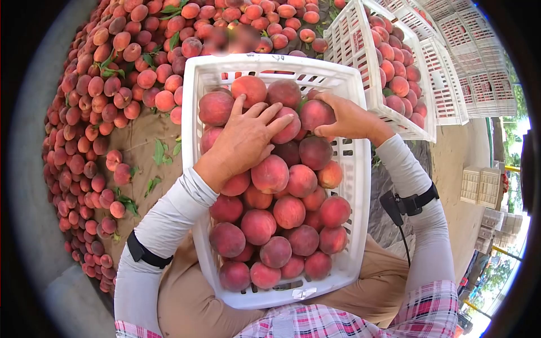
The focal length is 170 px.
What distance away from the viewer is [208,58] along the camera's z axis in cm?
23.5

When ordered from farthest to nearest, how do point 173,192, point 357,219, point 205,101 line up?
point 357,219, point 205,101, point 173,192

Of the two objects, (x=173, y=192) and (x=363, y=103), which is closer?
(x=173, y=192)

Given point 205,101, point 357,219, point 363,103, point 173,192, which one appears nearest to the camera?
point 173,192

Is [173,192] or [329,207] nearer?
[173,192]

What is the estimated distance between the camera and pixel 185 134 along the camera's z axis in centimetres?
24.1

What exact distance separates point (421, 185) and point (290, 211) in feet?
0.828

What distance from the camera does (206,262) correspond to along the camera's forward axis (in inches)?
10.37

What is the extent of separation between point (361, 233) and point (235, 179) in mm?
289

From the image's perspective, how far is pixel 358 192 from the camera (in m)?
0.336

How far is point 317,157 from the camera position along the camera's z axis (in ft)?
1.121

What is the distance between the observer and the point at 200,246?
0.842 feet

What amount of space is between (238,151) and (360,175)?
0.822ft

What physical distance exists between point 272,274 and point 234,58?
0.425 metres

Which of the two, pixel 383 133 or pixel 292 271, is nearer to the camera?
pixel 383 133

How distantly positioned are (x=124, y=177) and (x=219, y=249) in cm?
45.0

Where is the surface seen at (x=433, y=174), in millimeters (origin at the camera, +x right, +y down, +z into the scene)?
(1055, 2, 746)

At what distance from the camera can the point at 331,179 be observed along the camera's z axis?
1.196 ft

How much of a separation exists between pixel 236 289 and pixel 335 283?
0.753 ft

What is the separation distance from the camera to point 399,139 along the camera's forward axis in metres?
0.216

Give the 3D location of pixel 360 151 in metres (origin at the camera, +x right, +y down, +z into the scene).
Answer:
(0.184, -0.046, 0.319)

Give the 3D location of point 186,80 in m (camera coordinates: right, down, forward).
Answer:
(-0.140, -0.154, 0.231)

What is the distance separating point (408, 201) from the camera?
0.221 meters
